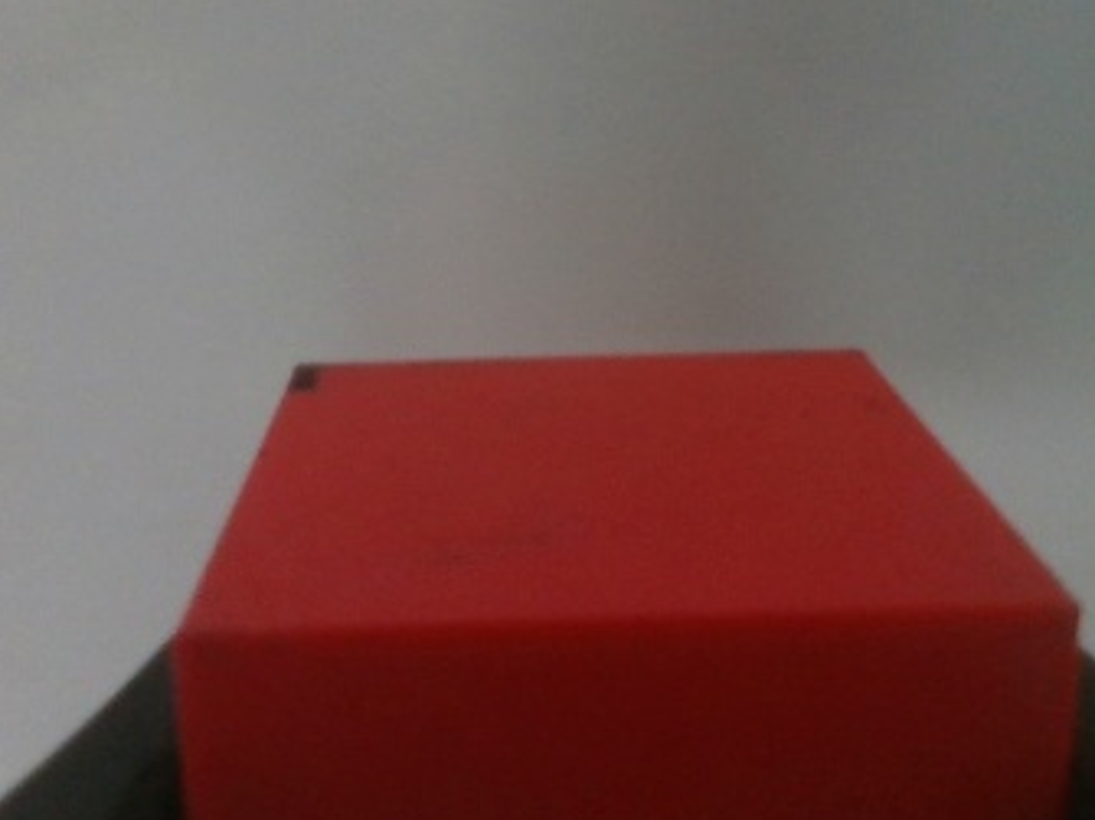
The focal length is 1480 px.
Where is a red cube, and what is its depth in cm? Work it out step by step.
Location: (619, 622)
Endpoints: (178, 633), (1077, 633)
Size in pixels = 1077 - 178 = 899 px
Physical size ≈ 5.3 cm
Distance = focal length · physical size / size in pixels = 1480 · 5.3 / 899 = 8.7 cm
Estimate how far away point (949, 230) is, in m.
0.178
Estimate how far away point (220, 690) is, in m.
0.084
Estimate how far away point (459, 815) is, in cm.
8.7
